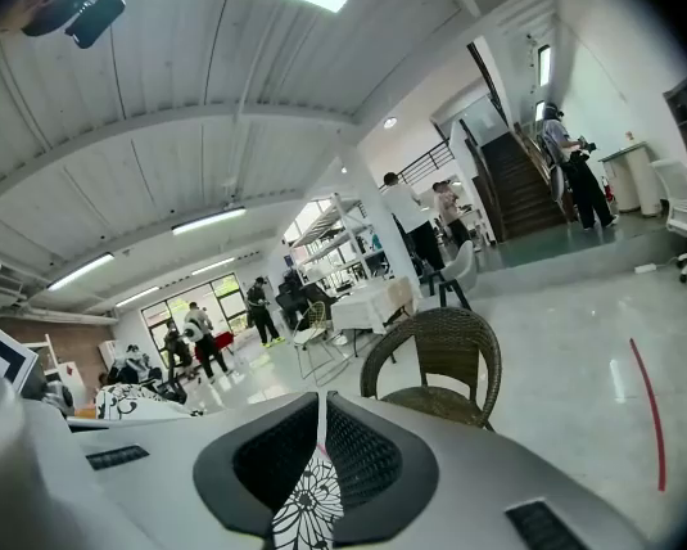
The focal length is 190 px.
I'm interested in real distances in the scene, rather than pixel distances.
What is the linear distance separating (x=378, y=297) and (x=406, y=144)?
7788 millimetres

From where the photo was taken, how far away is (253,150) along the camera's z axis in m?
2.14

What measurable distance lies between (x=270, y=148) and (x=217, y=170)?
29.40 inches

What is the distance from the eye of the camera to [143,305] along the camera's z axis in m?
3.43

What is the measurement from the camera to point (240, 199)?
9.976 ft

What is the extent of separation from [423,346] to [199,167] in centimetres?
283.2

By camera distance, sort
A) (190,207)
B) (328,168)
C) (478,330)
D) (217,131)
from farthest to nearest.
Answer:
(328,168) → (190,207) → (217,131) → (478,330)

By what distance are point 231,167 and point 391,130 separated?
7.22 meters

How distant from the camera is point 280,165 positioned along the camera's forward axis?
8.922 feet

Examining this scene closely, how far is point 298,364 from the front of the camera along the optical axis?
237.2 centimetres

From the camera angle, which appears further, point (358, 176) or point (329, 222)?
point (329, 222)

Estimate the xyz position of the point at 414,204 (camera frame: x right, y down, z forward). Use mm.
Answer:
(942, -933, 2500)

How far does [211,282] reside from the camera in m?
4.49

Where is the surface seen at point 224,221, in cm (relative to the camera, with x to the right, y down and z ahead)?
(-229.6, -109.1, 334.0)

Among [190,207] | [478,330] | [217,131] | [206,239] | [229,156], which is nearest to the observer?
[478,330]

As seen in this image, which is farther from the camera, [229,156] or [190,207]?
[190,207]

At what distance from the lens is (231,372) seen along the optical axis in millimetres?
2942

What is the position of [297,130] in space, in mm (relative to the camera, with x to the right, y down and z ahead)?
(-543, -1867, 2170)

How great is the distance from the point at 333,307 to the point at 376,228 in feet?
4.54

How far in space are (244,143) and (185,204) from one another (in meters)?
1.32

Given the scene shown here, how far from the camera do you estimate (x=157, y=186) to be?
164.8cm

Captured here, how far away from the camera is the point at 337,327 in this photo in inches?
76.81
